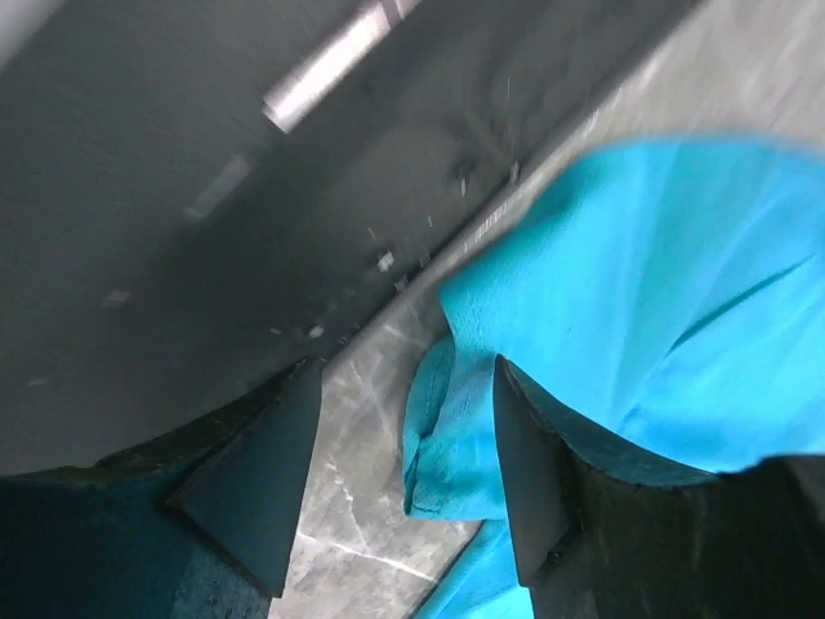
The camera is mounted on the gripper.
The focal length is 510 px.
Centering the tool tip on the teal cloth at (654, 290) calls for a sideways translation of 9.4 centimetres to the right.
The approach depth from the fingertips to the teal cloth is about 4.8 centimetres.
